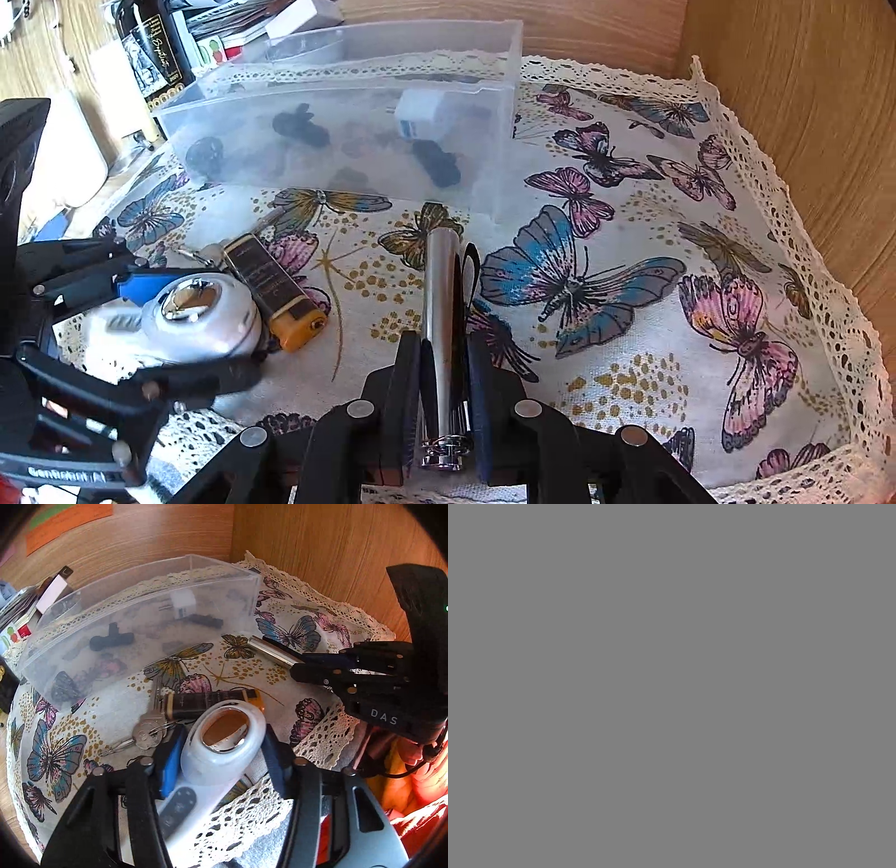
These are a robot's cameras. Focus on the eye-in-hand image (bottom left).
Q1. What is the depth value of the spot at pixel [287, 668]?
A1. about 6.6 inches

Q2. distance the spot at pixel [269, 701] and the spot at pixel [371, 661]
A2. about 4.4 inches

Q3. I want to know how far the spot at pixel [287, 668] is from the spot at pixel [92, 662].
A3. about 7.2 inches

